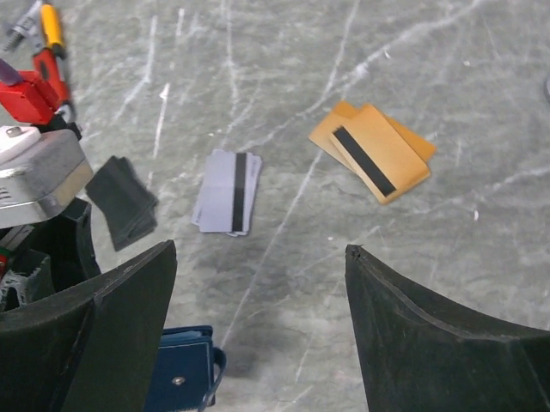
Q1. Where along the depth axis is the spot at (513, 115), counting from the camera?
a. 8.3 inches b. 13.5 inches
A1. b.

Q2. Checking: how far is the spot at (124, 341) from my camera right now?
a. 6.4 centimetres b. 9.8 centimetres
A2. b.

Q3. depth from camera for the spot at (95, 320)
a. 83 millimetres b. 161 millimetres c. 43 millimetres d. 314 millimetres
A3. a.

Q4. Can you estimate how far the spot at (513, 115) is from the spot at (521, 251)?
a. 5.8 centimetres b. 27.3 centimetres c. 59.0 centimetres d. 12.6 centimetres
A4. d.

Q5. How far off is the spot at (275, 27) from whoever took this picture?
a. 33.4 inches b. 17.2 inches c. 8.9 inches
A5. b.

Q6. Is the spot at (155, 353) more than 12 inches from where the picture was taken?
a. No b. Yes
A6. a.

